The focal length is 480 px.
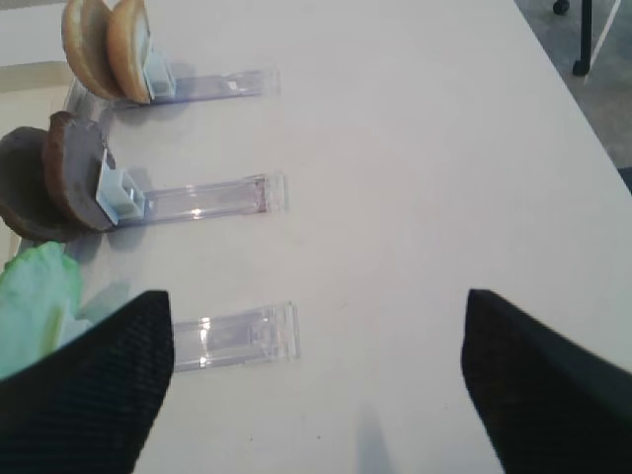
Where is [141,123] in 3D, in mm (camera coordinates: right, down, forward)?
(-170, -94, 465)

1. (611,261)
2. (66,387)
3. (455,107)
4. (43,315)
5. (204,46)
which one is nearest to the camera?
(66,387)

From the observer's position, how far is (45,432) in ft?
0.222

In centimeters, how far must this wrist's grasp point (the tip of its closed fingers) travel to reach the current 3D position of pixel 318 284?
22.9

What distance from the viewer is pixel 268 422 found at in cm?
29.7

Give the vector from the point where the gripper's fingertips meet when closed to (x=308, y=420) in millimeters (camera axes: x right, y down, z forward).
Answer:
(-6, 96, 173)

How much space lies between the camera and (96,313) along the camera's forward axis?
34.9cm

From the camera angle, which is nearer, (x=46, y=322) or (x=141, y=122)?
(x=46, y=322)

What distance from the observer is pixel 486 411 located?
0.109 meters

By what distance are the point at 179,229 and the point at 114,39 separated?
0.176m

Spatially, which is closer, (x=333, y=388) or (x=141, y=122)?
(x=333, y=388)

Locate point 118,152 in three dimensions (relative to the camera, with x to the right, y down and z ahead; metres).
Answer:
(-0.183, -0.064, 0.444)

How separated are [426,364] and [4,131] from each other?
0.439 m

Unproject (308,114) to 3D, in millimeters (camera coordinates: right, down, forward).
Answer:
(-10, -103, 460)

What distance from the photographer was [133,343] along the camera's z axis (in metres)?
0.098

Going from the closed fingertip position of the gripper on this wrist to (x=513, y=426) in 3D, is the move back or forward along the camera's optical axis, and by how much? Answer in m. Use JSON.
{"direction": "back", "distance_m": 0.026}

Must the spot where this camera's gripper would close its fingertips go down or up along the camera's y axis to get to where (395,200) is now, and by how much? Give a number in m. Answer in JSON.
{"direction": "up", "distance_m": 0.042}

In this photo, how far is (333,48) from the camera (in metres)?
0.520

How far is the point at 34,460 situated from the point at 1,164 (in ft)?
1.052

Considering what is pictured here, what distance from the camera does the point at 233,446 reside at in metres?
0.290

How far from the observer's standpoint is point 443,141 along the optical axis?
42.8 cm

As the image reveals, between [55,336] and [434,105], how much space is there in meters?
0.361

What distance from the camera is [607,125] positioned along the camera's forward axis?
1532mm

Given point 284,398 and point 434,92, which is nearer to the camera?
point 284,398

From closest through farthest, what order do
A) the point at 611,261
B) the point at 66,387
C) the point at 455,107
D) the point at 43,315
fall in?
the point at 66,387 < the point at 43,315 < the point at 611,261 < the point at 455,107

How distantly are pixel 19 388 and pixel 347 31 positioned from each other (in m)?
0.525
